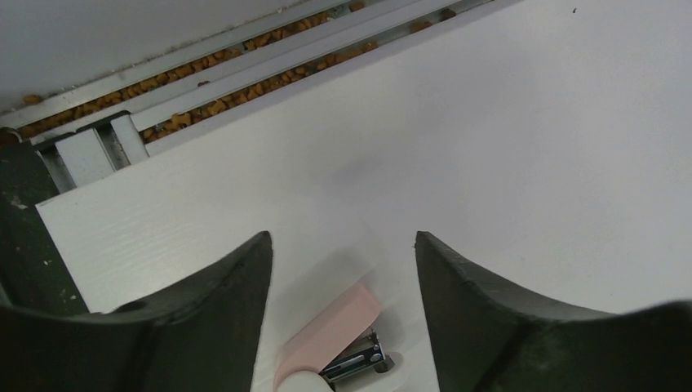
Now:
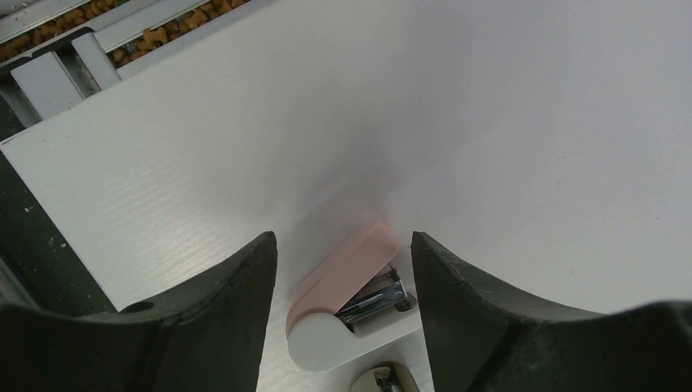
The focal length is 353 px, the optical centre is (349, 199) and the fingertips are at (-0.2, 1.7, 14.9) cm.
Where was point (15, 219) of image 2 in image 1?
[33, 271]
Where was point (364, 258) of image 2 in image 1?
[347, 322]
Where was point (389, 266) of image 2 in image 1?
[370, 329]
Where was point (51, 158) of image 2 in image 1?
[79, 219]
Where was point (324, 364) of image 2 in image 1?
out of view
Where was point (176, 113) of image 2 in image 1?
[193, 186]
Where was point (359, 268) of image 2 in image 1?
[343, 330]
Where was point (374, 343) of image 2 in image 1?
out of view
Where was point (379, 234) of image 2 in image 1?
[362, 299]
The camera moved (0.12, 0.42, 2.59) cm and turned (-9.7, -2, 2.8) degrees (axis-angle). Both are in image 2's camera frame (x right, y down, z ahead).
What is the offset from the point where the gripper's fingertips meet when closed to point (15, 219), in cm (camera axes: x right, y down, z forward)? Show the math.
Match in image 1: (33, 271)
Lens distortion: small
Without the rotation = (33, 271) rotated by (9.7, 2, -2.8) degrees = (64, 223)
Shift in x = 64 - 15 = 49 px
Pixels from centre = 64 - 349 = -285 px
Depth = (focal length * move right - pixels from centre * move ahead) / shift = (353 * 0.12 - (-285) * 2.59) / 49 = (42.36 - (-738.15)) / 49 = 780.51 / 49 = 15.9 cm
Right of the camera: about -15.2 cm
Down from the camera: about 0.9 cm
Offset = (right, down, depth) - fingertips = (-15.2, 0.9, 15.9) - (-0.2, 1.7, 14.9) = (-15.0, -0.8, 1.0) cm
Is that point where the fingertips would close? no
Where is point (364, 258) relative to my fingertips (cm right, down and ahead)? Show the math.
Match in image 1: (347, 322)
Lens distortion: small
Without the rotation = (347, 322) rotated by (9.7, 2, -2.8) degrees = (364, 258)
Shift in x = 364 - 364 = 0 px, too small to triangulate
Depth by eye: about 15.1 cm
Right of the camera = (x - centre x) * depth / focal length = (364 - 349) * 15.1 / 353 = 0.6 cm
Down from the camera = (y - centre y) * depth / focal length = (258 - 199) * 15.1 / 353 = 2.5 cm
Offset = (right, down, depth) - fingertips = (0.6, 2.5, 15.1) - (-0.2, 1.7, 14.9) = (0.8, 0.8, 0.2) cm
Is that point where the fingertips would close? yes
